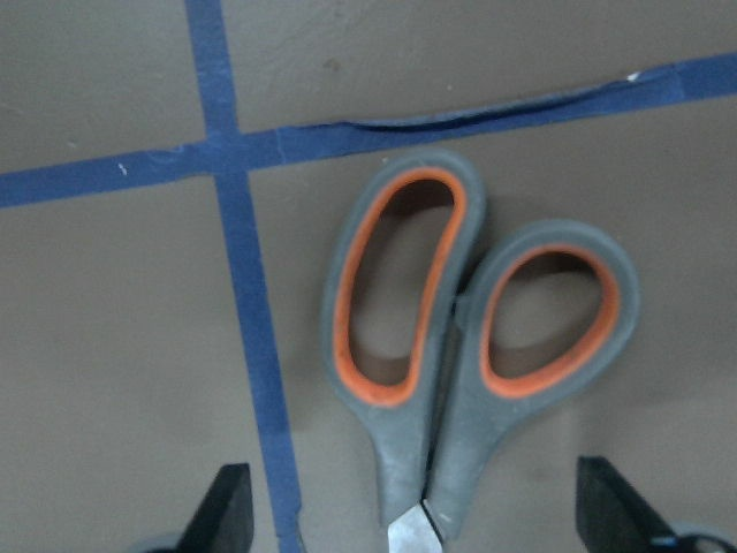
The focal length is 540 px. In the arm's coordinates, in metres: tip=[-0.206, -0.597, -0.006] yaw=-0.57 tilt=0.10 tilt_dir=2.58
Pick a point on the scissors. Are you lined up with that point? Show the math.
Scissors: pixel (423, 500)
Going straight down, the gripper lands at: (410, 471)
Gap right in the picture ≈ 0.004 m
Gap up in the picture ≈ -0.006 m
Picture right, in the arm's axes = (cos(yaw), sin(yaw)) = (cos(-0.57), sin(-0.57)) = (0.842, -0.540)
Picture up, in the arm's axes = (-sin(yaw), cos(yaw)) = (0.540, 0.842)
Move = gap right × picture right + gap up × picture up = 0.004 × (0.842, -0.540) + (-0.006) × (0.540, 0.842) = (0.000, -0.007) m
Goal = tip + move = (-0.206, -0.597) + (0.000, -0.007) = (-0.206, -0.604) m
Distance to move = √(0.000² + (-0.007)²) = 0.007 m
Lined up (within 0.02 m)? 0.007 < 0.02, so yes
